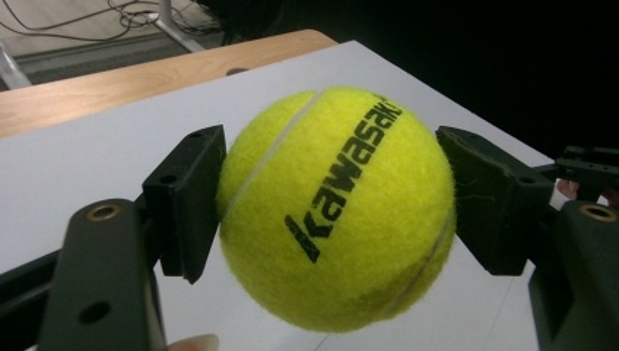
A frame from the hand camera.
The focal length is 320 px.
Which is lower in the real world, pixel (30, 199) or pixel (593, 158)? pixel (30, 199)
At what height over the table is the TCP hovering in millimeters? 158
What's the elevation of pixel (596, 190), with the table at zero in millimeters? 69
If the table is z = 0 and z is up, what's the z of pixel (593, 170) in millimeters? 84
